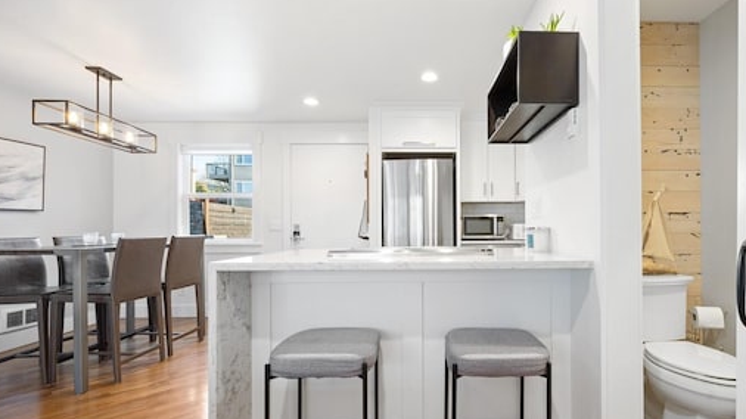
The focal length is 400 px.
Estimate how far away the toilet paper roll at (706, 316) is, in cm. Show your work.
Edges: (692, 317), (724, 317)
Real span ≈ 17.4 cm
Apparent span = 724 − 692 = 32 px
Distance = focal length × real span / apparent span = 400 × 17.4 / 32 = 217.5 cm
